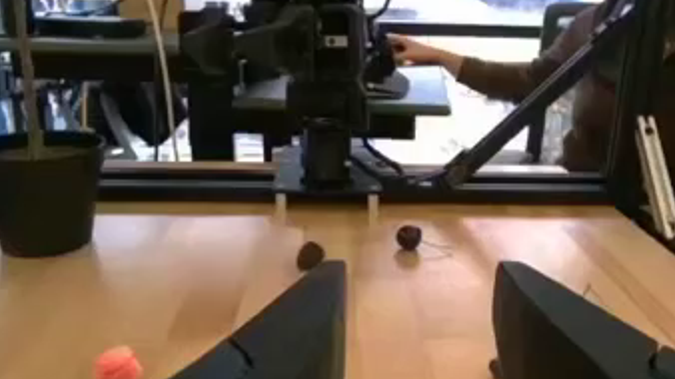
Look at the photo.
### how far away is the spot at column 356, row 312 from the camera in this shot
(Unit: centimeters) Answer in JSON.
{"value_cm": 51.8}

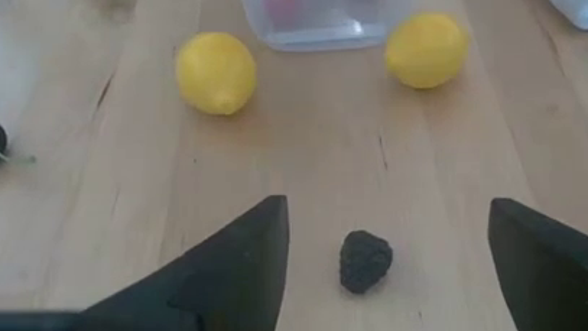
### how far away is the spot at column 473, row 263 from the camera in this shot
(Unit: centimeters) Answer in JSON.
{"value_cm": 21.4}

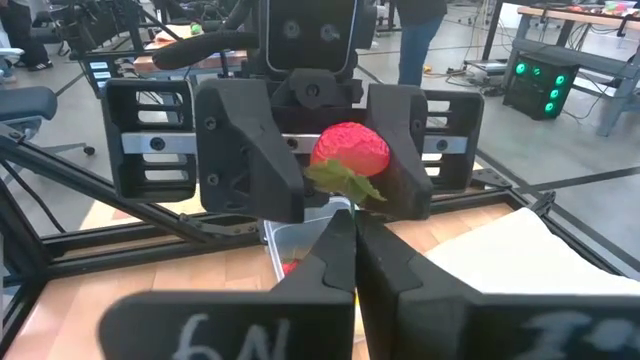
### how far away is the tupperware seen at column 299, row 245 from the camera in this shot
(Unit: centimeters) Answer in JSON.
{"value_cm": 44.9}

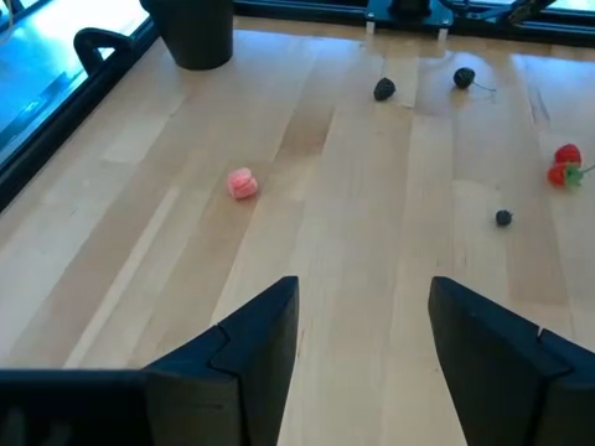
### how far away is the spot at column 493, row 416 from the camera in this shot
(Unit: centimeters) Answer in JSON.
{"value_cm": 7.0}

